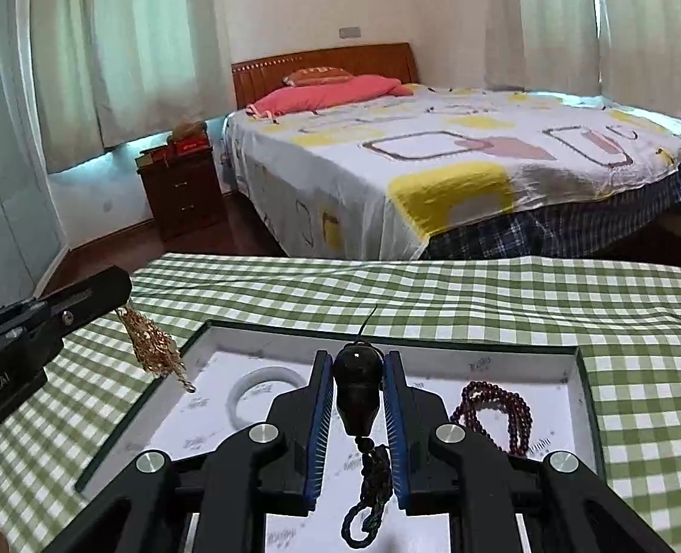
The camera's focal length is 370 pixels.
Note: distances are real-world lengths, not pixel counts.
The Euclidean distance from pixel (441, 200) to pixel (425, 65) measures 2422 mm.
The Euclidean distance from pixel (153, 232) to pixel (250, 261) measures 2013 mm.
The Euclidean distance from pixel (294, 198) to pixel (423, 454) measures 880 mm.
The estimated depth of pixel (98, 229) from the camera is 2142 mm.
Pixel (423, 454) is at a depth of 71 mm.
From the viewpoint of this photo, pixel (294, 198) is 909 mm away.
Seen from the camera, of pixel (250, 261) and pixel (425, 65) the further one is pixel (425, 65).
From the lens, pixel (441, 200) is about 515 mm away.
